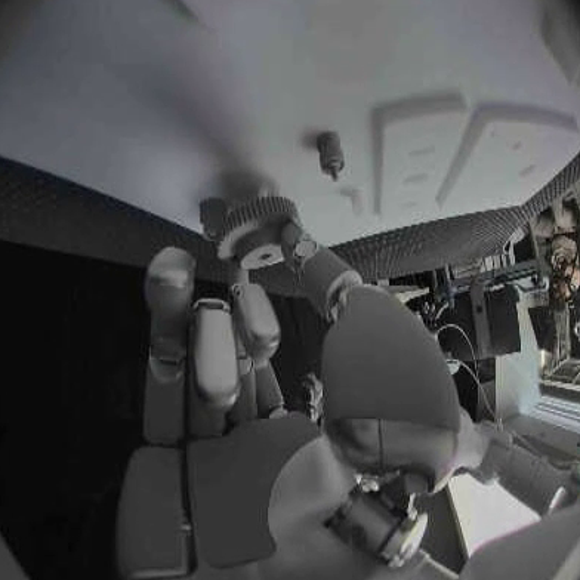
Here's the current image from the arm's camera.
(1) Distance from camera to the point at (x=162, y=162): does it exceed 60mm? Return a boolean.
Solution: True
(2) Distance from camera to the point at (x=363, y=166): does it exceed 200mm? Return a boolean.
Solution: False
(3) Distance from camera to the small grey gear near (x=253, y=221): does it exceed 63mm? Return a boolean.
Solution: True
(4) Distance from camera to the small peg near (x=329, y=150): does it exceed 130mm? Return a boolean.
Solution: False
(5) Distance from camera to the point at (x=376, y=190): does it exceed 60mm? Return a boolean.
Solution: True
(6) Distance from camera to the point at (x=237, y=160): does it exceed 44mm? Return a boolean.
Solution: True
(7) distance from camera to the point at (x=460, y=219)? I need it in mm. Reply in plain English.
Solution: About 208mm.
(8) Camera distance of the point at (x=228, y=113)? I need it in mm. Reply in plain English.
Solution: Maybe 77mm.
